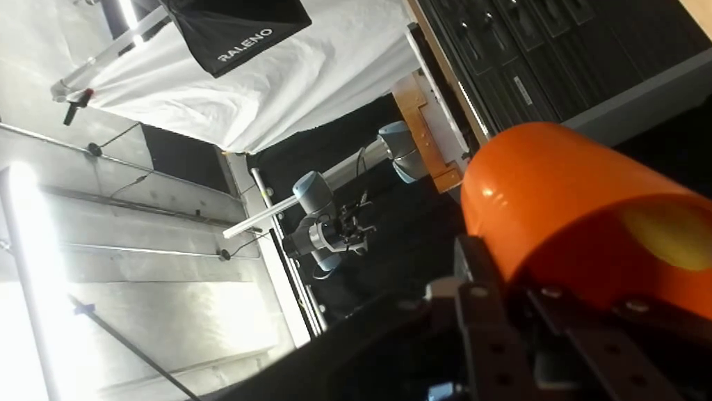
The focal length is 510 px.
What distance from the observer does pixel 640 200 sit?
0.402ft

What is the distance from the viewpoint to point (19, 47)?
13.249 feet

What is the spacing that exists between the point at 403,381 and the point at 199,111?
2385mm

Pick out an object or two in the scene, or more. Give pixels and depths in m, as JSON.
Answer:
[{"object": "cup", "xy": [554, 177], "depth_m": 0.143}]

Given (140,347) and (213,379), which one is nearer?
(140,347)

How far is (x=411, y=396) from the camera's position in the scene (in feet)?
0.400

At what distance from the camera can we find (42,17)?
4438 mm

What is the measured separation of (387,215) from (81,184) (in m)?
2.587

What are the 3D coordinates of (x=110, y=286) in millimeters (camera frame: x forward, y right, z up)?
(3616, -1678, -591)

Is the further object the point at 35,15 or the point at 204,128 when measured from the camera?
the point at 35,15

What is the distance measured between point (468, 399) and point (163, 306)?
419.7cm

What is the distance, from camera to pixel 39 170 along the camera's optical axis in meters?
3.623

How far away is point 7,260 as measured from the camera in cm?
301.8

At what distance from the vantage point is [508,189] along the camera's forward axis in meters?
0.154

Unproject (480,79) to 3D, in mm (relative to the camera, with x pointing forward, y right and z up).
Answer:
(1407, 347, 336)

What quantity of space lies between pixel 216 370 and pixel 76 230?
1458 mm

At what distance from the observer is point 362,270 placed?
2677mm

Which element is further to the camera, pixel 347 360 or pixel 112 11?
pixel 112 11
